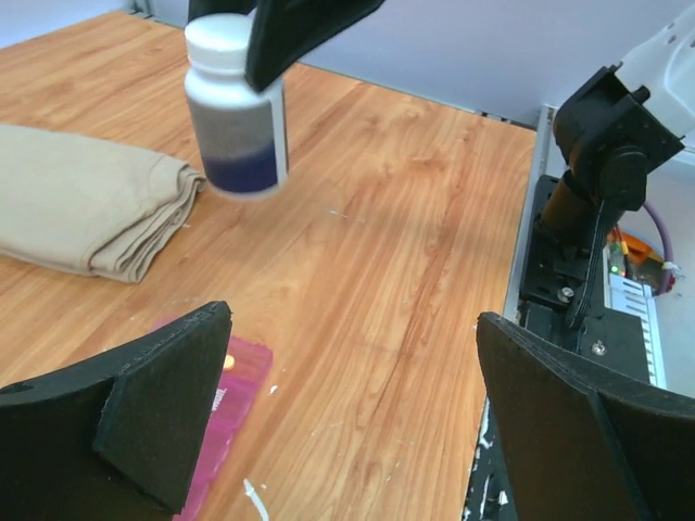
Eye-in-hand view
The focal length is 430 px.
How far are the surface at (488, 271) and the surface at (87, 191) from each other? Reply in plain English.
They're about 35.4 centimeters apart.
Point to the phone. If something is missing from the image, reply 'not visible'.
not visible
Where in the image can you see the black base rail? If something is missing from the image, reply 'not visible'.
(546, 276)
